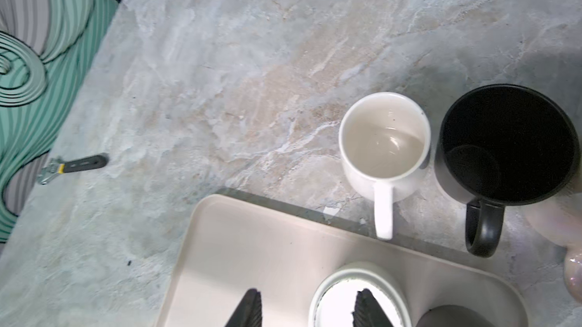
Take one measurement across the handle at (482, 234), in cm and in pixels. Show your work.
True size ≈ 4.2 cm
Edges: (481, 256), (486, 201)
Size in pixels = √((486 − 481)² + (256 − 201)²) = 55 px
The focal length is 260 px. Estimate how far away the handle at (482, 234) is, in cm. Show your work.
Depth = focal length × true size ÷ size in pixels = 260 × 4.2 ÷ 55 = 19.9 cm
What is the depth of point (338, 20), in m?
0.40
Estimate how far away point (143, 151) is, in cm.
43.3
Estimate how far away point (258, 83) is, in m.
0.41
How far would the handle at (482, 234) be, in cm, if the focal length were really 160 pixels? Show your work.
Depth = focal length × true size ÷ size in pixels = 160 × 4.2 ÷ 55 = 12.2 cm
